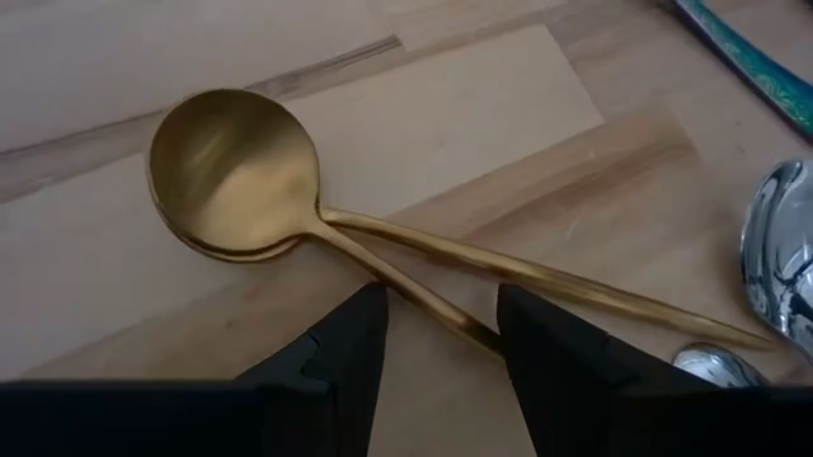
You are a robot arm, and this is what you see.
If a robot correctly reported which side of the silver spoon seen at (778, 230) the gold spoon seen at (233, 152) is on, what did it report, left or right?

left

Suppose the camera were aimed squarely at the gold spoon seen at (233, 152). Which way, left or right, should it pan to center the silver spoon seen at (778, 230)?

right

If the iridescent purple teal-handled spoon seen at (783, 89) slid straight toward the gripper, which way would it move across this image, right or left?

left

